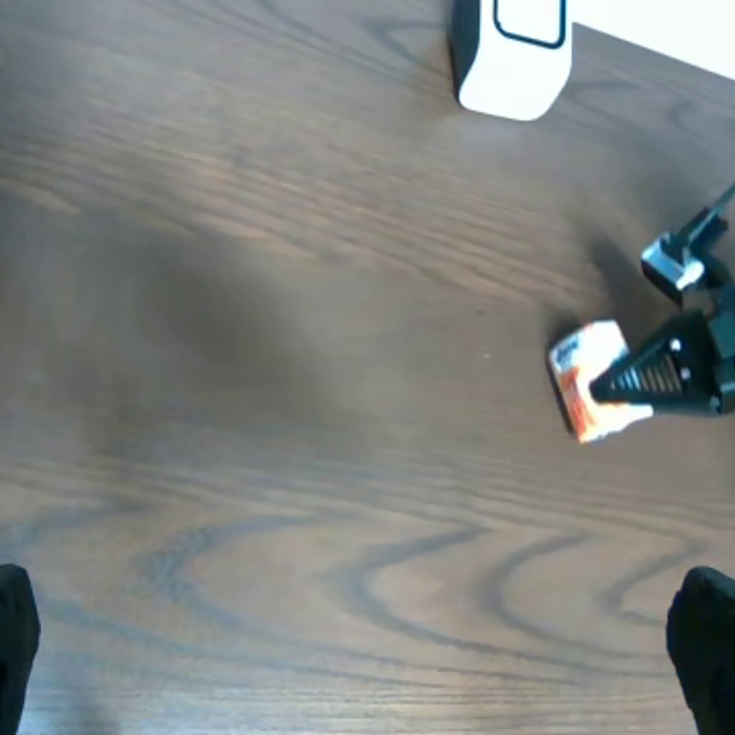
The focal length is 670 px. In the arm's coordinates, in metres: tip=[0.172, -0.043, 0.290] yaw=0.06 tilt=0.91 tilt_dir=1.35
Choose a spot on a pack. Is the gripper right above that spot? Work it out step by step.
Pack: pixel (580, 382)
Spot straight below the gripper: (153, 636)
Gap right in the picture ≈ 0.273 m
Gap up in the picture ≈ 0.174 m
Picture right, in the arm's axes = (cos(yaw), sin(yaw)) = (cos(0.06), sin(0.06)) = (0.998, 0.060)
Picture up, in the arm's axes = (-sin(yaw), cos(yaw)) = (-0.060, 0.998)
Move = gap right * picture right + gap up * picture up = 0.273 * (0.998, 0.060) + 0.174 * (-0.060, 0.998) = (0.262, 0.190) m
Goal = tip + move = (0.172, -0.043) + (0.262, 0.190) = (0.434, 0.147) m
Length of the move = sqrt(0.262^2 + 0.190^2) = 0.324 m
Lined up (within 0.02 m)? 0.324 >= 0.02, so no
